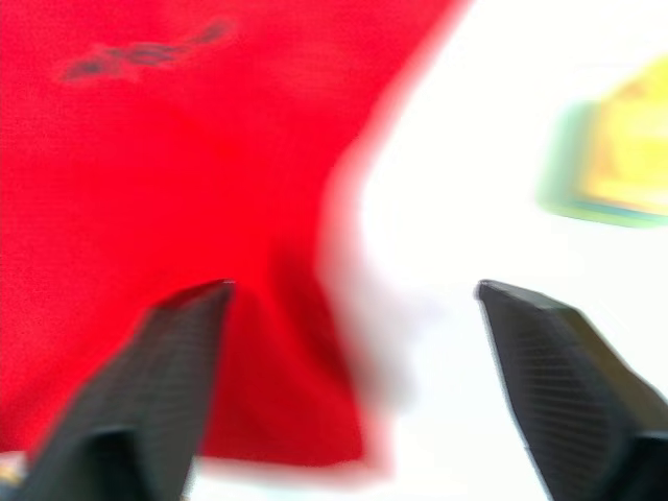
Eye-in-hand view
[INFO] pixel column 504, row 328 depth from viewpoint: 3.6 inches
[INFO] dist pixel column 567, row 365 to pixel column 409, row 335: 2.0 inches
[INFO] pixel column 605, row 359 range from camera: 2.6 inches
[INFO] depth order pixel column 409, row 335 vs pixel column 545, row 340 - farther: pixel column 409, row 335
